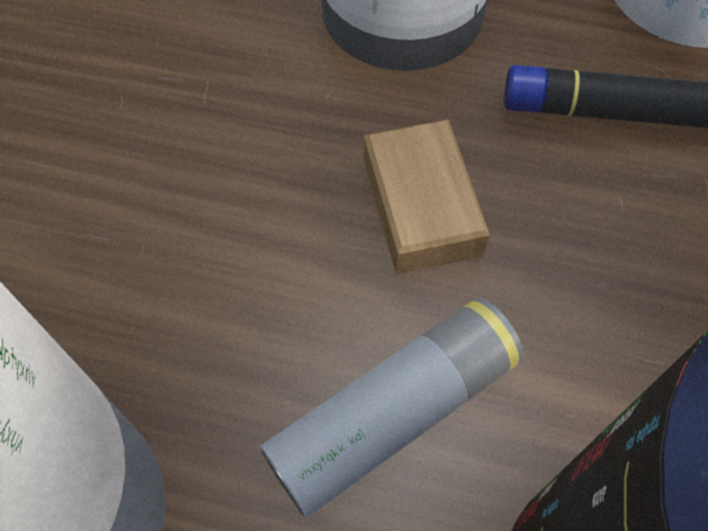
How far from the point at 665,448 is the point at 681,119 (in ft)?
0.607

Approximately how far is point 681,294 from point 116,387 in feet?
0.538

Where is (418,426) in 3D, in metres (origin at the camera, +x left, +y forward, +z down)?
(-0.016, 0.194, 0.040)

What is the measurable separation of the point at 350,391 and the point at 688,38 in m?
0.169

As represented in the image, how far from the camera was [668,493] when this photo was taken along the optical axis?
8.6cm

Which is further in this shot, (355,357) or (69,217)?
(69,217)

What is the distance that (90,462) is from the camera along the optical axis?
0.144 m

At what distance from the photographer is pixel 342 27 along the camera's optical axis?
10.30 inches

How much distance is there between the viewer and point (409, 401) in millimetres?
192

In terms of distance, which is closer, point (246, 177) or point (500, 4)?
point (246, 177)

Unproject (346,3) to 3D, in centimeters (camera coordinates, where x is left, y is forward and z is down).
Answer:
(0.2, 25.0, -8.4)

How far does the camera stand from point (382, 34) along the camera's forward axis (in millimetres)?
252

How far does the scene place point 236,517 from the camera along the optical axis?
19.9 cm

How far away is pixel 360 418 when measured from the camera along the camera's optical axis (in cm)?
18.9

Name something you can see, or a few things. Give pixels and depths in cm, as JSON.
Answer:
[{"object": "battery", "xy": [392, 404], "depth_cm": 19.1}]

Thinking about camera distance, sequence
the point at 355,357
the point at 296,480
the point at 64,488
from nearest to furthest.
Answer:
the point at 64,488, the point at 296,480, the point at 355,357

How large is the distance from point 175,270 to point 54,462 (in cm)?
10.9

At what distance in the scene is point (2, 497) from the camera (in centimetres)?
11.3
